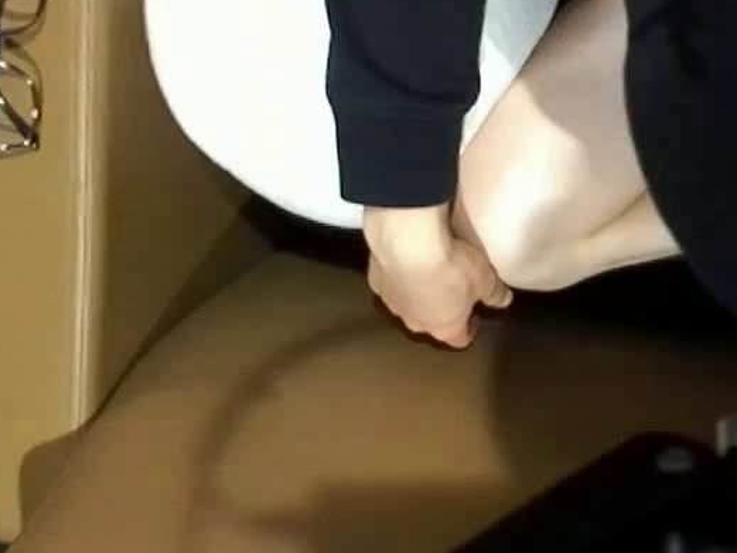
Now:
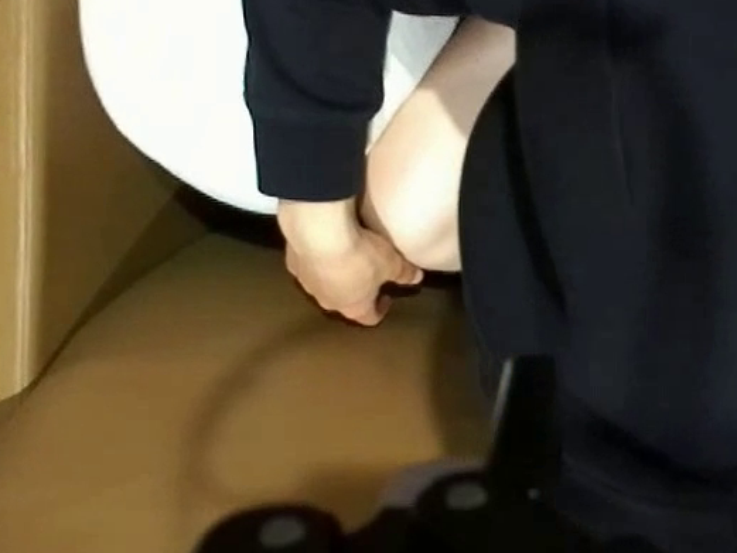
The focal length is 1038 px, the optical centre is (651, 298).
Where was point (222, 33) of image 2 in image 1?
[298, 25]
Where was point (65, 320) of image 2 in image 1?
[126, 348]
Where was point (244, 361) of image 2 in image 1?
[320, 390]
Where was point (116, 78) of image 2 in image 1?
[180, 75]
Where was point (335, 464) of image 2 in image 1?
[426, 506]
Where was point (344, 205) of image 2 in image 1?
[437, 212]
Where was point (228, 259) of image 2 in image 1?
[297, 281]
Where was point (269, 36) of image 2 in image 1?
[353, 15]
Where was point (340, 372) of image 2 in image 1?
[426, 402]
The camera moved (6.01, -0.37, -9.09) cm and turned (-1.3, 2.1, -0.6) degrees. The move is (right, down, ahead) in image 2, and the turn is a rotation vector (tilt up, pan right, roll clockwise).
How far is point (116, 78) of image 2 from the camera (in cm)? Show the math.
In image 1: (180, 75)
Lens distortion: small
With the camera's turn undone = (180, 75) rotated by (1.3, -2.1, 0.6) degrees = (133, 41)
Shift in y = 41 - 78 = -37 px
Pixels from centre = 41 - 298 = -257 px
Depth = (focal length * move down - pixels from centre * move ahead) / shift = (1038 * (-0.37) - (-257) * (-9.09)) / (-37) = (-384.06 - 2336.13) / (-37) = -2720.19 / (-37) = 73.5 cm
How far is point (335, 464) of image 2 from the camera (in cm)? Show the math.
In image 1: (426, 506)
Lens distortion: small
With the camera's turn undone = (426, 506) rotated by (1.3, -2.1, 0.6) degrees = (385, 481)
Shift in x = 385 - 335 = 50 px
Pixels from centre = 385 - 651 = -266 px
Depth = (focal length * move right - pixels from centre * move ahead) / shift = (1038 * 6.01 - (-266) * (-9.09)) / 50 = (6238.38 - 2417.94) / 50 = 3820.44 / 50 = 76.4 cm
